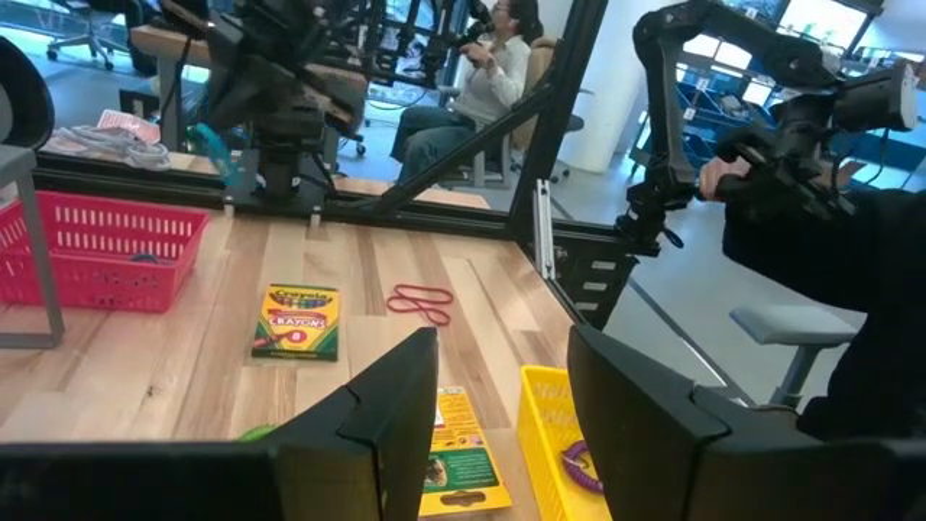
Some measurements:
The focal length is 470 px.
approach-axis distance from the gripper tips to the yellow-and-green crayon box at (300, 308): 314 mm
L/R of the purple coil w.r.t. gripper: Right
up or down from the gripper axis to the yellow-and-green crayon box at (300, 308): Down
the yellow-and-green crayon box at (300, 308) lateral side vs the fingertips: Left
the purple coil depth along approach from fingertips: 193 mm
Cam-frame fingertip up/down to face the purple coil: Down
